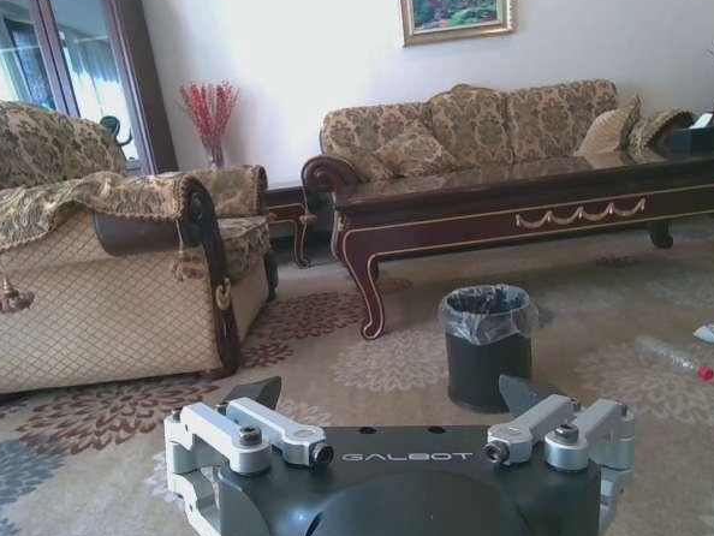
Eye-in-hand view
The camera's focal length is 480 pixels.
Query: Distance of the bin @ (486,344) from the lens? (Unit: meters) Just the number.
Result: 1.084
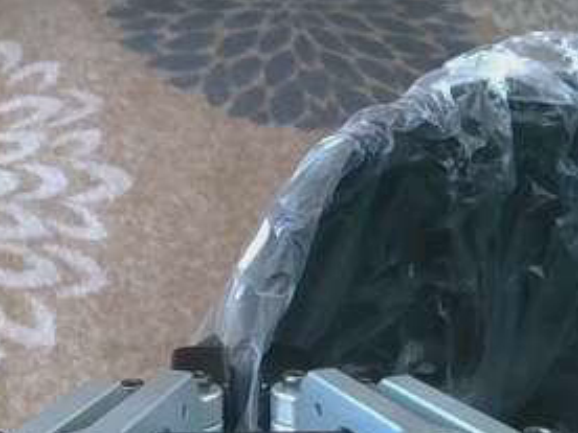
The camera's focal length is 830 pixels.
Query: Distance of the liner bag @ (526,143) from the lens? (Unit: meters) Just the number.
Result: 0.236
